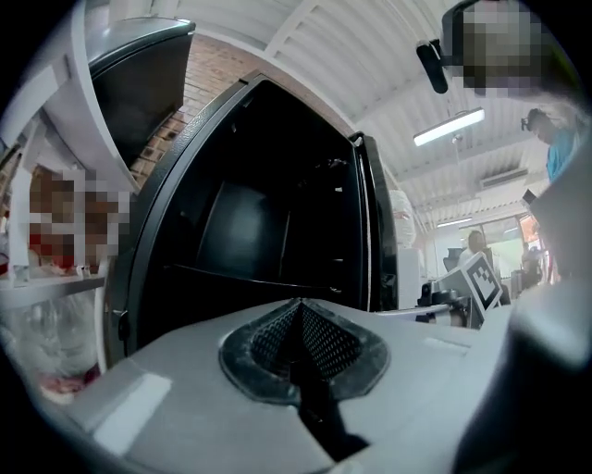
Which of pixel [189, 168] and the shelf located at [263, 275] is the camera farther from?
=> The shelf located at [263, 275], it's more distant.
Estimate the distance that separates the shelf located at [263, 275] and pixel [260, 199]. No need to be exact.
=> Just about 28 cm.
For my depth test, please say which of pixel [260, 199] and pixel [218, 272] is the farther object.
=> Pixel [260, 199], by depth.
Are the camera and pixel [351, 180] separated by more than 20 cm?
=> Yes
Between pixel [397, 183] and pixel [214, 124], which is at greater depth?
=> That's pixel [397, 183].
